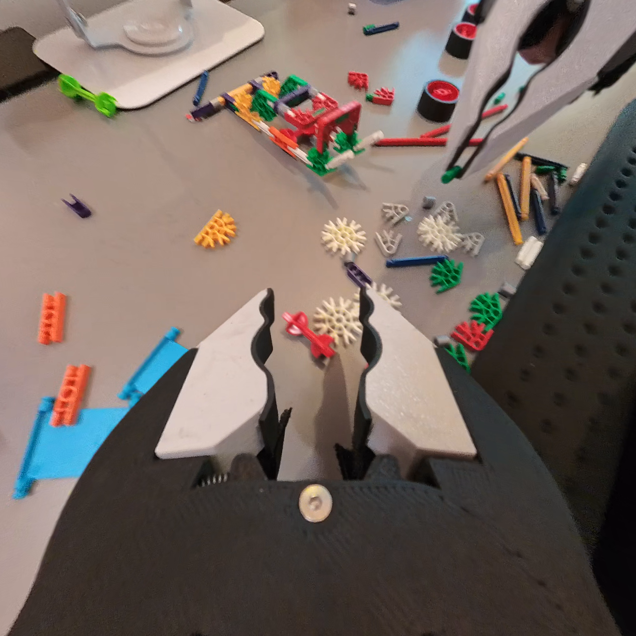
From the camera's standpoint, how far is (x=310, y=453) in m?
0.174

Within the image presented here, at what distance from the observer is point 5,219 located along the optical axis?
0.220m

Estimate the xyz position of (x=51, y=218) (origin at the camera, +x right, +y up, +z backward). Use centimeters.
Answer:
(-22.3, 8.4, -22.3)

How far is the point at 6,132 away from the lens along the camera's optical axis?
0.253 metres

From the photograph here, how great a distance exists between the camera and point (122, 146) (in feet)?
0.846

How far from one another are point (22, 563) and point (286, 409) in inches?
6.32

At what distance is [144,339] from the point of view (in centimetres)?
19.3

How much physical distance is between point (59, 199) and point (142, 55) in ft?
0.691

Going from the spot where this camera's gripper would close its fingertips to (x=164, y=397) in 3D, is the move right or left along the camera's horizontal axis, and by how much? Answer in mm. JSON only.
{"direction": "left", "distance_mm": 43}

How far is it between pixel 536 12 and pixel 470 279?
0.155 meters

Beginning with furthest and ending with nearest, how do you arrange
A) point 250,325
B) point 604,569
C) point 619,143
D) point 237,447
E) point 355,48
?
point 355,48
point 619,143
point 604,569
point 250,325
point 237,447

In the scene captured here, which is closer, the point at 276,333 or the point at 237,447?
the point at 237,447

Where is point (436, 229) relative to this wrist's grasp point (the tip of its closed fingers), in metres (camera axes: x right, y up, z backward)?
(0.107, 0.064, -0.090)

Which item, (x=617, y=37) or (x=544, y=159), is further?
(x=544, y=159)

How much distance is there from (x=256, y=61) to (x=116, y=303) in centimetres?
33.1

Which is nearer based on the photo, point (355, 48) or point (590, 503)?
point (590, 503)

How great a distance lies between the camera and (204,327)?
199 mm

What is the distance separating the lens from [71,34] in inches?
12.10

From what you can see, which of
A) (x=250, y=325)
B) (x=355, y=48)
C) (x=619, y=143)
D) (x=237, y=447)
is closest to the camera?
(x=237, y=447)

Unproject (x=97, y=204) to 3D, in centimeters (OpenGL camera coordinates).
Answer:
(-19.2, 9.9, -23.2)

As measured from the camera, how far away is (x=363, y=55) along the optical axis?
0.342 m

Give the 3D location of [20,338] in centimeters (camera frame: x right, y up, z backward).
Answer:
(-20.9, -1.4, -18.7)

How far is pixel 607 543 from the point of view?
0.516 ft

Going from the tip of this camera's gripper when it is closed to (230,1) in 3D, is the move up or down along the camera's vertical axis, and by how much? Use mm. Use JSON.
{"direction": "up", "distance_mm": 421}

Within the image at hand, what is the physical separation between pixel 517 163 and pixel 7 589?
1.682 feet

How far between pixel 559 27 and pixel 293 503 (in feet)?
0.877

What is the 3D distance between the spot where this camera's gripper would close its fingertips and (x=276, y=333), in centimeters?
6.5
